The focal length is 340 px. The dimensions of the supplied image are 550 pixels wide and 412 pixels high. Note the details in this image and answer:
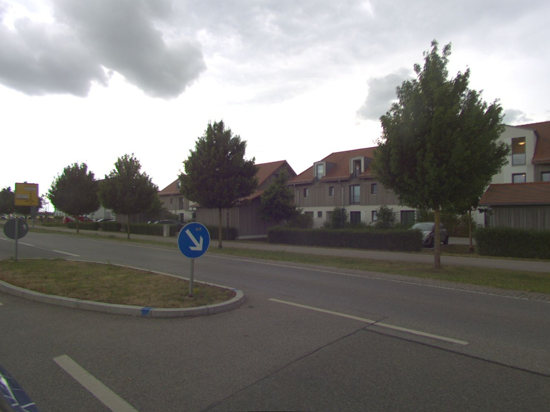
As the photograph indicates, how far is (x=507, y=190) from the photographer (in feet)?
59.1

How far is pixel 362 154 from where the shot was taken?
139 ft

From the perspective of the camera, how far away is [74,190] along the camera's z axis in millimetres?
34170

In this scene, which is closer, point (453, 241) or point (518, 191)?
point (518, 191)

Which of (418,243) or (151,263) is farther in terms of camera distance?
(418,243)

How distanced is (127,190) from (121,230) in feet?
70.1

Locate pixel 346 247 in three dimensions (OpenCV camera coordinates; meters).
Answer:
(4.29, 2.42, 20.71)

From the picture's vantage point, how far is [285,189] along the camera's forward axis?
29743mm

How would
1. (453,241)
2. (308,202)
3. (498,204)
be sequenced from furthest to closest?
(308,202)
(453,241)
(498,204)

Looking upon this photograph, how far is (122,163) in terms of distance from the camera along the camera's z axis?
27483 mm

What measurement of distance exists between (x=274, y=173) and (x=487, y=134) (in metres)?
40.8

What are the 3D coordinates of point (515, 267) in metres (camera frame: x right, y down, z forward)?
(8.66, 2.16, 12.44)

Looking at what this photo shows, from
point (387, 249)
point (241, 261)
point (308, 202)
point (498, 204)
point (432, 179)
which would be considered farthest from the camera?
point (308, 202)

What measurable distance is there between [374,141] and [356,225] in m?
24.0

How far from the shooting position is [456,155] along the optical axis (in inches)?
383

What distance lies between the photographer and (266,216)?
2858 centimetres

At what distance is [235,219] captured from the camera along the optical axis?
94.4ft

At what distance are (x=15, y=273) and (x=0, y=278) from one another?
0.77 metres

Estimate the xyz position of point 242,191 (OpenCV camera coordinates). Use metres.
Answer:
(-1.82, -0.80, 18.86)

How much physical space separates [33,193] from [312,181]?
117ft

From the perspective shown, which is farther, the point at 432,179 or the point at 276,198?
the point at 276,198

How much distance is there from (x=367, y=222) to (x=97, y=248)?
27.7 metres

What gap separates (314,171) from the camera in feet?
138
